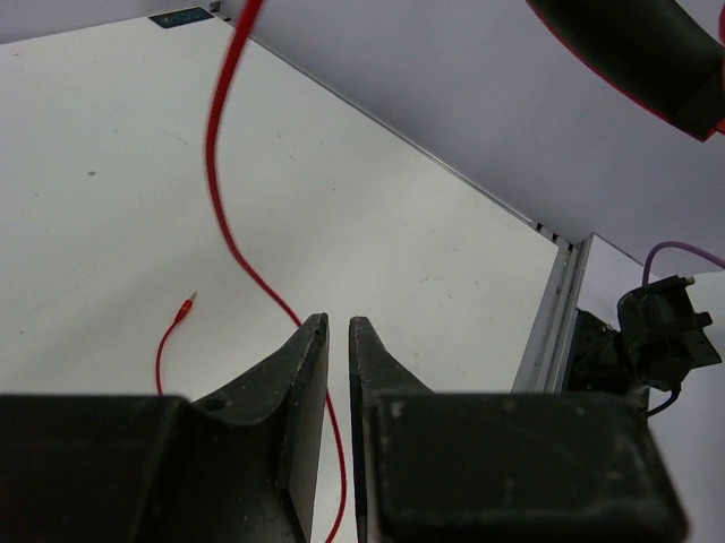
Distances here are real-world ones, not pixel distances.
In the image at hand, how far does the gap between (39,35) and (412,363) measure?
0.60 metres

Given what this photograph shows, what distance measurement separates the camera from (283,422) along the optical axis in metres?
0.07

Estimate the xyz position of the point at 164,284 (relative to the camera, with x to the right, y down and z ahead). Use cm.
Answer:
(-17.2, 0.8, 40.4)

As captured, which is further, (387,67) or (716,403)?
(387,67)

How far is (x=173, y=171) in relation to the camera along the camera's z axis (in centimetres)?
48.9

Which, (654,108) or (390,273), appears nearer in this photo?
(654,108)

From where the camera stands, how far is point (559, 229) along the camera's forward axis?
727 millimetres

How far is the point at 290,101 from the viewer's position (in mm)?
649

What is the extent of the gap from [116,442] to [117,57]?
0.68 meters

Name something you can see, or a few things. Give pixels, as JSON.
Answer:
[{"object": "cable", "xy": [215, 192]}]

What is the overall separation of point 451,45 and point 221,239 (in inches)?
17.82

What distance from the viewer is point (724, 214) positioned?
61.0 centimetres

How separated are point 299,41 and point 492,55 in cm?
32.7

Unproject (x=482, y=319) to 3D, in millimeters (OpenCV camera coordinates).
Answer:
(149, 51, 519)

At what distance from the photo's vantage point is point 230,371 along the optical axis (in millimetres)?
377

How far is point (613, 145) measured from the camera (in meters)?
0.62

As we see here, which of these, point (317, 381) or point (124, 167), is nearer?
point (317, 381)

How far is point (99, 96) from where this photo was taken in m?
0.52
